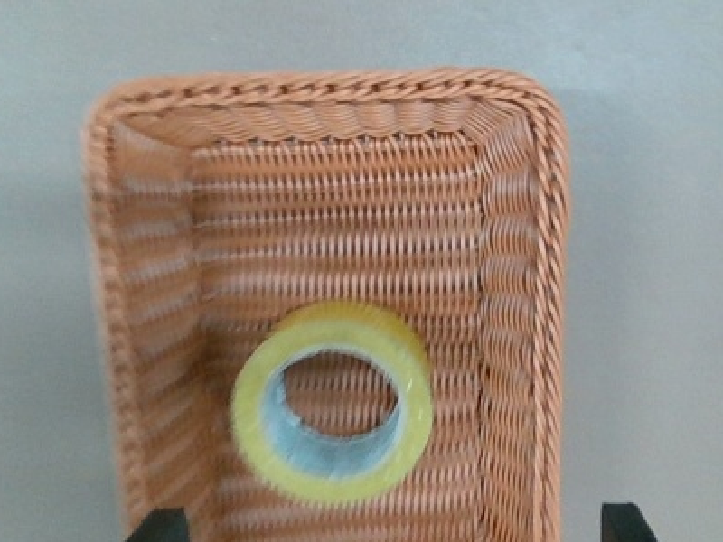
farther from camera (point (20,145) vs point (544,266)) ... point (20,145)
point (651,29) camera depth (m) ... 0.38
sensor-to-point (176,71) distance (m) ... 0.41
camera-to-point (64,297) distance (m) ... 0.45
point (38,35) depth value (m) ... 0.41
